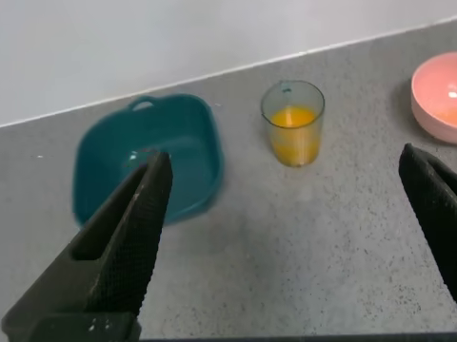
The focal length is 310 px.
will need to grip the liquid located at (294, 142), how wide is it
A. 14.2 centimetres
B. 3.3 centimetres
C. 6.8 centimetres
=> C. 6.8 centimetres
